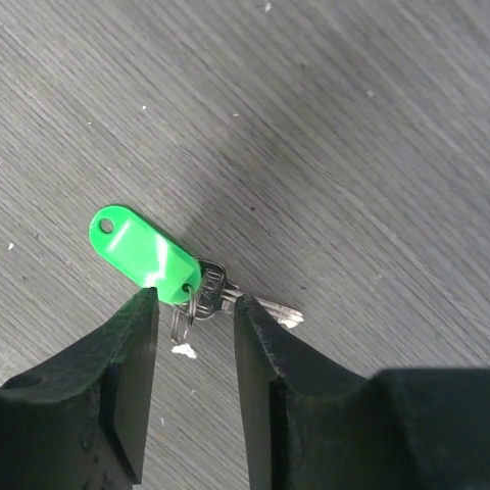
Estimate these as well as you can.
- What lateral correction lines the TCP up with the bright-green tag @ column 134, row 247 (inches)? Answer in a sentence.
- The sideways correction needed to align the end effector with the bright-green tag @ column 134, row 247 is 0.9 inches to the left.
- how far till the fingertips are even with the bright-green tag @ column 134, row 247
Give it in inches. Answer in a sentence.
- Along where the gripper points, the separation between its tips and the bright-green tag @ column 134, row 247 is 1.1 inches.
